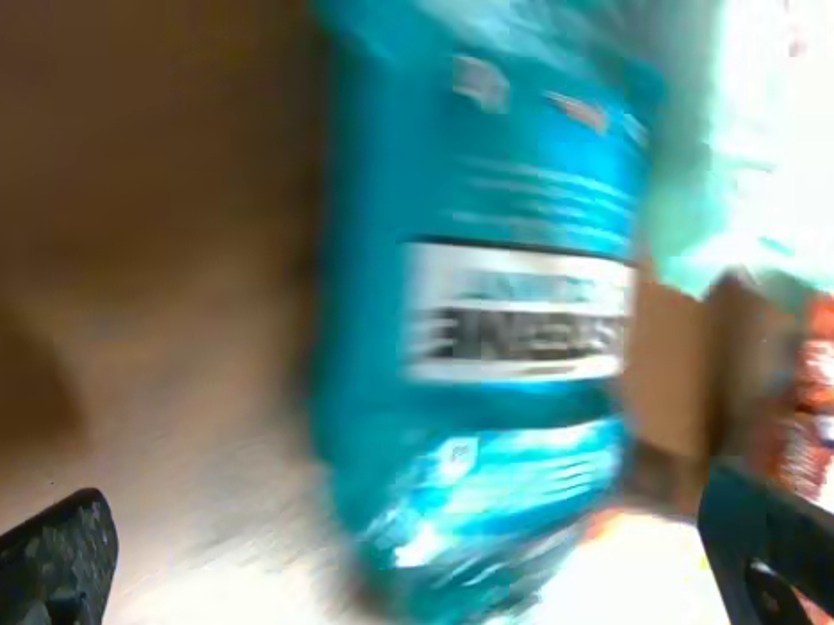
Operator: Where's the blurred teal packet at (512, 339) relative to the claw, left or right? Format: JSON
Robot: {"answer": "right"}
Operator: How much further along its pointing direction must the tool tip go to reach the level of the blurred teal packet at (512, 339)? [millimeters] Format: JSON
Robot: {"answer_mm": 30}
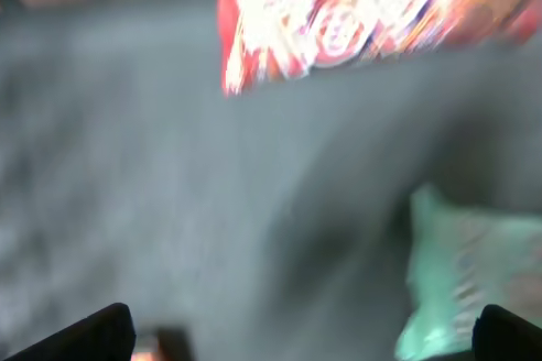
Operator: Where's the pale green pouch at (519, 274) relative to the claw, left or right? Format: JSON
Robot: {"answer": "right"}
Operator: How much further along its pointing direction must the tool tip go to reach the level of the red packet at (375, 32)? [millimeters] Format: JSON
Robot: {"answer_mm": 125}
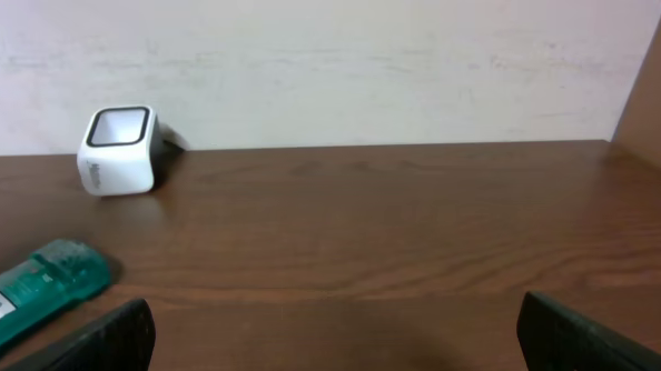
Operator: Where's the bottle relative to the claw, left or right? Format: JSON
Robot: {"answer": "left"}
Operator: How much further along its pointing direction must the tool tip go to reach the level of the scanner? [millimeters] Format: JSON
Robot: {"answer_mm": 357}
